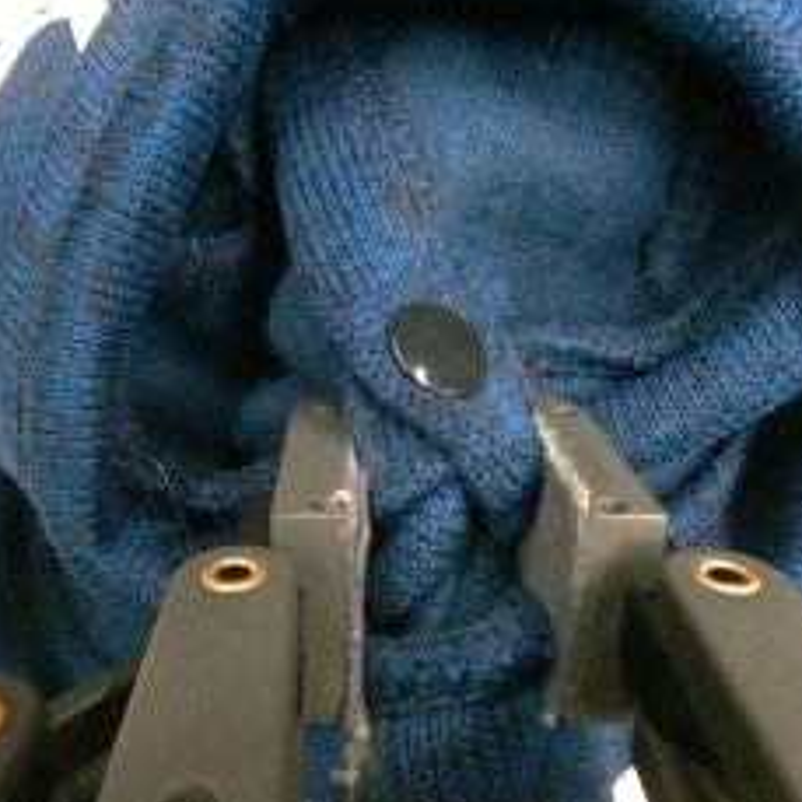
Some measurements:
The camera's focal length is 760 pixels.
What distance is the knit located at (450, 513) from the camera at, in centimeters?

9.2 cm

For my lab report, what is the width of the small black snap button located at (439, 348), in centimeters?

1.3 cm

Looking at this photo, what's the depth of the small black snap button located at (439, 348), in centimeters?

9.2 cm

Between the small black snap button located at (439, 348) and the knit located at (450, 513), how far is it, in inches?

0.8 in

